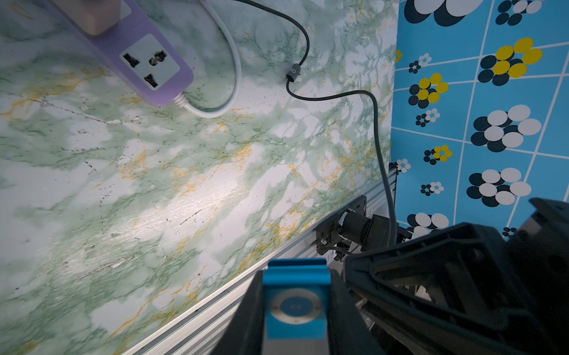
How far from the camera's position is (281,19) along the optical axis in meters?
0.296

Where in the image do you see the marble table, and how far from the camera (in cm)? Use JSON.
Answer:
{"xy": [151, 200], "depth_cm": 23.5}

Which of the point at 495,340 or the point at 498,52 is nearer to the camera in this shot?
the point at 495,340

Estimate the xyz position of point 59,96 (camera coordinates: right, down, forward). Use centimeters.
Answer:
(-19.0, -6.5, 17.6)

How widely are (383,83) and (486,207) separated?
0.424 metres

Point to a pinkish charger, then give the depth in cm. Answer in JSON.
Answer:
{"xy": [95, 13], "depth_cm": 14.5}

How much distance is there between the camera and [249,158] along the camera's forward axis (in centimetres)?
30.8

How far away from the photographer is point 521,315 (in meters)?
0.088

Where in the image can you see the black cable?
[376,127]

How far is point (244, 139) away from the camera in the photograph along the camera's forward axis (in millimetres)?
296

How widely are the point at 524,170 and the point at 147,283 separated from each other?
2.551 ft

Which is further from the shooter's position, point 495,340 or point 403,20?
point 403,20

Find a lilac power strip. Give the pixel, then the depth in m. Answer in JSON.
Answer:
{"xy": [145, 60], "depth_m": 0.183}

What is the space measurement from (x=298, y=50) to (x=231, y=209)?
0.265 meters

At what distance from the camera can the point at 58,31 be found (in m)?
0.168

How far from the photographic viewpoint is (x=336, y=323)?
0.073 metres

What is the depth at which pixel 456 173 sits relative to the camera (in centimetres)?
55.8

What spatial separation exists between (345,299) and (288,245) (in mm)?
337

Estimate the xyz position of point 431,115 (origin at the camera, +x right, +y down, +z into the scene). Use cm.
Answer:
(43.1, -17.0, 56.5)

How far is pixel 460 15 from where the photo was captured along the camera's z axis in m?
0.464

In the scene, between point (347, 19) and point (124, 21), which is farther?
point (347, 19)
